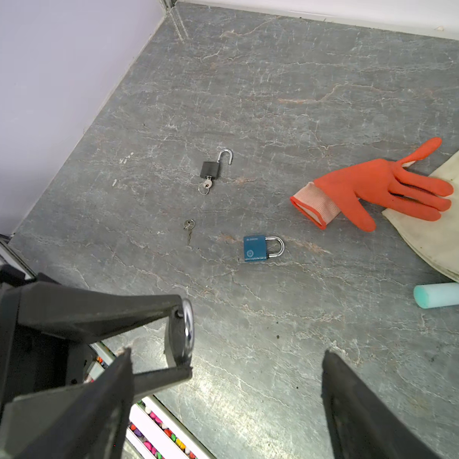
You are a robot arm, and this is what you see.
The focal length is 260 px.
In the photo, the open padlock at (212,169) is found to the left of the gripper.
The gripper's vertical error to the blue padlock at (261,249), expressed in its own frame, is 4.9 inches down.
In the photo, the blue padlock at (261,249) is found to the right of the gripper.
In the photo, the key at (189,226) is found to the left of the gripper.
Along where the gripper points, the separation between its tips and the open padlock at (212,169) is 15.7 inches.
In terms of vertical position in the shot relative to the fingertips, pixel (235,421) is further down.
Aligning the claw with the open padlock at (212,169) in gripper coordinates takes 0.8 inches left and 1.8 inches down.
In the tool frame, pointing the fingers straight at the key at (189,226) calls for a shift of 2.4 inches left and 5.0 inches down.
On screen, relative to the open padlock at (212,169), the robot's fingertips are lower.
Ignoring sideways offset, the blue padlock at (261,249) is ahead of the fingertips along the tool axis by 10.6 inches.
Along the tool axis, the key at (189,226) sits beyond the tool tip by 13.5 inches.
